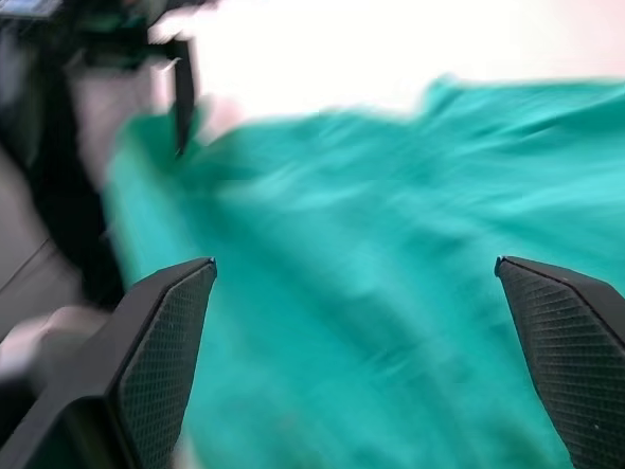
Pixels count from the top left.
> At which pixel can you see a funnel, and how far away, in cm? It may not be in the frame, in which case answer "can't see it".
can't see it
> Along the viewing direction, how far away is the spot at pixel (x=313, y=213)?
Approximately 25.2 cm
